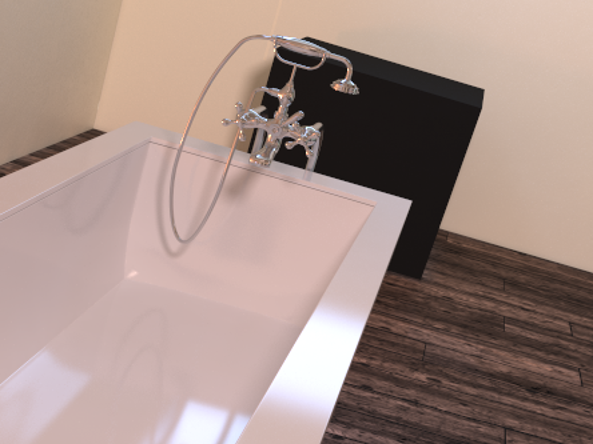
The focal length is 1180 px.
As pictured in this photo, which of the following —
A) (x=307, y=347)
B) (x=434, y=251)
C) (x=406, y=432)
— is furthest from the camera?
(x=434, y=251)

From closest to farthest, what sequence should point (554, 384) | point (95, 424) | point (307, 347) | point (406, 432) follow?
point (307, 347), point (95, 424), point (406, 432), point (554, 384)

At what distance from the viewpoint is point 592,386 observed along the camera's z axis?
14.0ft

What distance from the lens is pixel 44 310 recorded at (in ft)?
8.76

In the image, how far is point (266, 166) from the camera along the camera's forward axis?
2.94 metres

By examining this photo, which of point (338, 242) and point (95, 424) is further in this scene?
point (338, 242)

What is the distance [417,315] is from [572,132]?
5.98ft

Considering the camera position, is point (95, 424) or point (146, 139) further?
point (146, 139)

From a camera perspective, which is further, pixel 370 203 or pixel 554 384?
pixel 554 384

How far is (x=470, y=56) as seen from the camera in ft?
19.5

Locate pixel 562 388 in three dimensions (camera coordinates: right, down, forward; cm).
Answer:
(96, 59, 416)

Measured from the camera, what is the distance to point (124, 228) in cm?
323

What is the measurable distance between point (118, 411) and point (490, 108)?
3.92 m

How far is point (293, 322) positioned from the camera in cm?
321

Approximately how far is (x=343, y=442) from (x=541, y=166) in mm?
3094

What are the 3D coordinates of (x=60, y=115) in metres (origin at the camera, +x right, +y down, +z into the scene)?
(-1.08, -0.48, 5.77)

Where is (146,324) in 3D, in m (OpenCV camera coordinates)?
(-0.36, 0.25, 2.94)

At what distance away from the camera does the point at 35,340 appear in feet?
8.59

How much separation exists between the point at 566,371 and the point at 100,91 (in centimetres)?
301

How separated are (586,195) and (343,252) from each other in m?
3.10

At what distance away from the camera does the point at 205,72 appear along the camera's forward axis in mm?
6182

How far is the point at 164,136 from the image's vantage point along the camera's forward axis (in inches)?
130

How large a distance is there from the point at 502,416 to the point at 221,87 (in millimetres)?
2947
